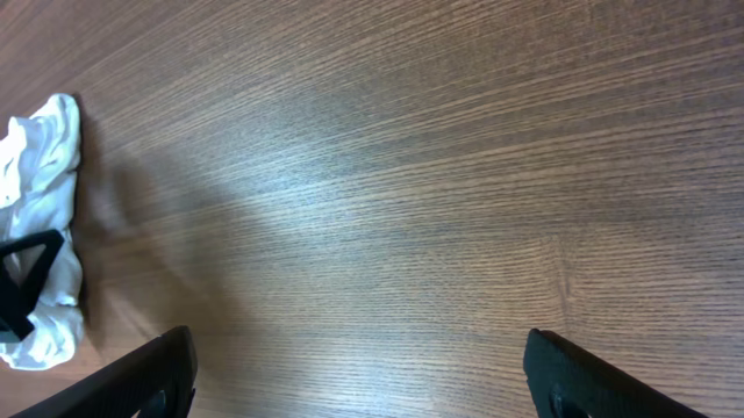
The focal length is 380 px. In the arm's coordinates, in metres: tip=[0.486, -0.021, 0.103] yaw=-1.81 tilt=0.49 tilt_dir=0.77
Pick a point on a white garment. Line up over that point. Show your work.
White garment: at (40, 145)
Going straight down, the gripper lands at: (459, 241)
Offset right in the picture ~ -0.354 m
Offset up in the picture ~ 0.046 m
Picture right, in the arm's axes = (cos(yaw), sin(yaw)) = (cos(-1.81), sin(-1.81)) = (-0.237, -0.972)
Picture up, in the arm's axes = (-sin(yaw), cos(yaw)) = (0.972, -0.237)
Move = offset right * picture right + offset up * picture up = -0.354 * (-0.237, -0.972) + 0.046 * (0.972, -0.237) = (0.129, 0.333) m
New position = tip + move = (0.486, -0.021) + (0.129, 0.333) = (0.615, 0.312) m
Length of the move = sqrt(0.129**2 + 0.333**2) = 0.357 m
Already lined up (within 0.02 m)? 0.357 >= 0.02, so no
